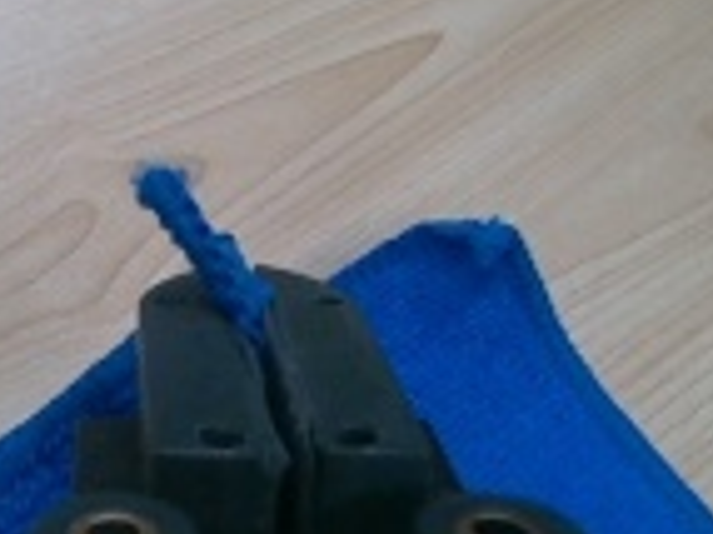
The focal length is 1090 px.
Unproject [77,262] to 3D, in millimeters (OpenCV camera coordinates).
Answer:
(-49, -1, 185)

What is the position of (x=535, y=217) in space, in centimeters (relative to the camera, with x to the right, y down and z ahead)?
(3.4, -1.0, 22.9)

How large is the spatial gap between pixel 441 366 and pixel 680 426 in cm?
4.7

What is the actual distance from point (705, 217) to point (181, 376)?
177 mm

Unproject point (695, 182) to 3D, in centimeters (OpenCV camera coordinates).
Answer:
(7.0, -1.8, 25.2)

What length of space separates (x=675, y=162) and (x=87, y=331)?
13.9 centimetres

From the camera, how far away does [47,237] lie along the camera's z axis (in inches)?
7.30

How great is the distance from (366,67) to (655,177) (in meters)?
0.066

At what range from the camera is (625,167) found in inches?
9.75

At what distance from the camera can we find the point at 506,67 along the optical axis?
0.834 feet

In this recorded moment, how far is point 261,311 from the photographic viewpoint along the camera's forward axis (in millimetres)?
117

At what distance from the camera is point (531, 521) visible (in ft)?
0.258

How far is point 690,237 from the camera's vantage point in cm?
24.1

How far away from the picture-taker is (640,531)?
0.625ft

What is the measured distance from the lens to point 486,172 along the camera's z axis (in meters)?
0.232

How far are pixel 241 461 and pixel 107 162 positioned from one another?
0.423ft

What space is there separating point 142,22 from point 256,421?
0.155m

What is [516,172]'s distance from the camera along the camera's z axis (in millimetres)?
235
